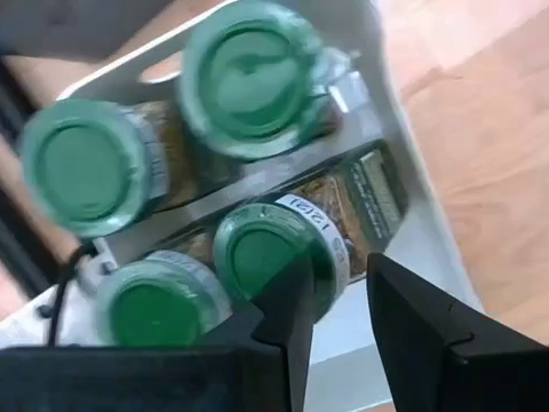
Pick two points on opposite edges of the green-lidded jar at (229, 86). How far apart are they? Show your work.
Real size ≈ 4.3 cm
Edge pixels: (179, 102), (323, 57)
Apparent size = √((323 - 179)² + (102 - 57)²) = 151 px
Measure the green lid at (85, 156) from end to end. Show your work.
Real size ≈ 4.2 cm
Edge pixels: (85, 101), (85, 236)
Apparent size = 236 - 101 = 135 px
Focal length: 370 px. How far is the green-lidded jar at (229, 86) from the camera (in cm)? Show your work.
Depth = focal length · real size / apparent size = 370 · 4.3 / 151 = 10.5 cm
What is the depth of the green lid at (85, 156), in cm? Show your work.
Depth = focal length · real size / apparent size = 370 · 4.2 / 135 = 11.5 cm
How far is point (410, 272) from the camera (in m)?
0.090
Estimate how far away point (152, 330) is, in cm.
12.0
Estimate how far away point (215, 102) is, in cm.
10.7
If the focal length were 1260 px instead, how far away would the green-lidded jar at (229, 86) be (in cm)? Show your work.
Depth = focal length · real size / apparent size = 1260 · 4.3 / 151 = 35.9 cm
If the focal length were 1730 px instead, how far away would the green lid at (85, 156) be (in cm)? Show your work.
Depth = focal length · real size / apparent size = 1730 · 4.2 / 135 = 53.8 cm
